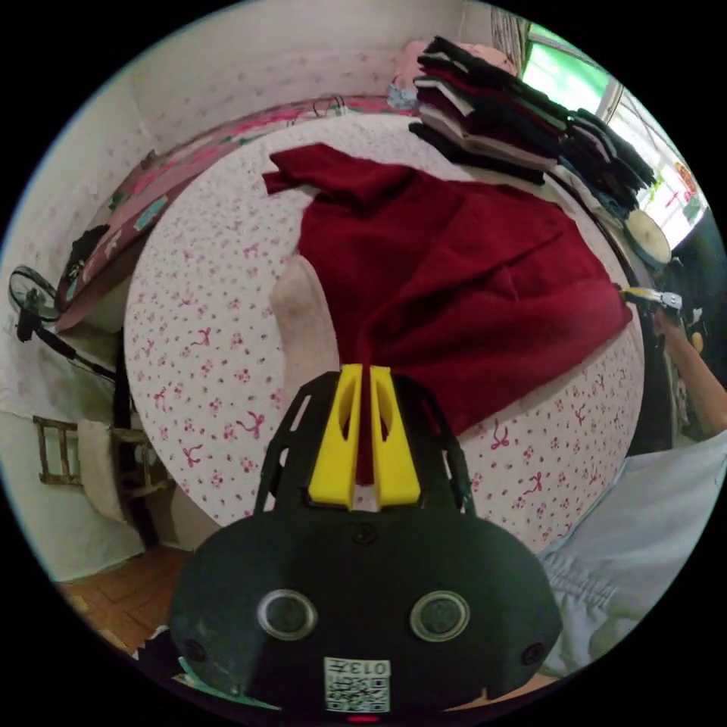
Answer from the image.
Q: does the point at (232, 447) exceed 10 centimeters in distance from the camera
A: yep
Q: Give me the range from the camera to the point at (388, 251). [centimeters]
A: I'd estimate 24.0 centimeters.
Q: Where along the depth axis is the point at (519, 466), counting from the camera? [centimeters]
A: About 19.7 centimeters from the camera.
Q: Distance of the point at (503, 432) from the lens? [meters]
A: Estimated at 0.208 meters.
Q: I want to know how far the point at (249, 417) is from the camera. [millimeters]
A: It's 205 millimeters away.
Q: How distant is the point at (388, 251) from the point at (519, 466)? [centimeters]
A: It's about 30.5 centimeters.
